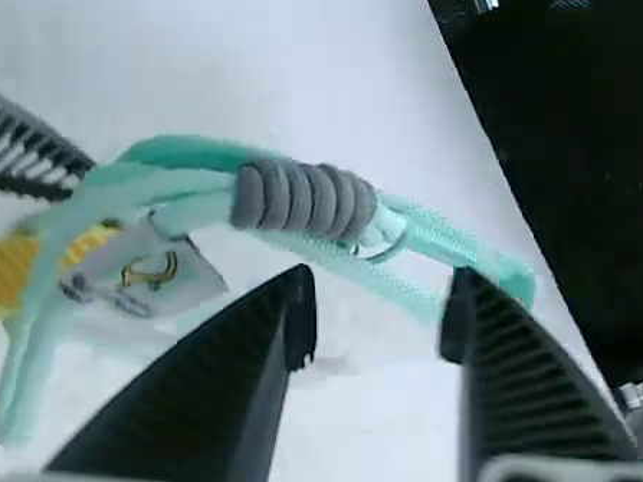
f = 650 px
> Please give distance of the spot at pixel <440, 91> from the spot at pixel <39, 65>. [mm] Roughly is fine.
As the crow flies, the spot at pixel <440, 91> to the spot at pixel <39, 65> is 308 mm.
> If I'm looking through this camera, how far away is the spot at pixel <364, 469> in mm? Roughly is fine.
The image puts the spot at pixel <364, 469> at a depth of 405 mm.
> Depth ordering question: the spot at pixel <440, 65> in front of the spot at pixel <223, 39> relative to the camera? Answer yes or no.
No
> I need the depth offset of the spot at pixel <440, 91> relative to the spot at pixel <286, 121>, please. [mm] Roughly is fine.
The distance from the camera to the spot at pixel <440, 91> exceeds that to the spot at pixel <286, 121> by 94 mm.
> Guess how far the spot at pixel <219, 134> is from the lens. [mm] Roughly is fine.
The image puts the spot at pixel <219, 134> at a depth of 411 mm.
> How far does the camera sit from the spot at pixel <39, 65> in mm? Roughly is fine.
Measured from the camera, the spot at pixel <39, 65> is 361 mm away.
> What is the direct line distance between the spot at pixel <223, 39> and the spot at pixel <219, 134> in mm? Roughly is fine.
The direct distance between the spot at pixel <223, 39> and the spot at pixel <219, 134> works out to 69 mm.
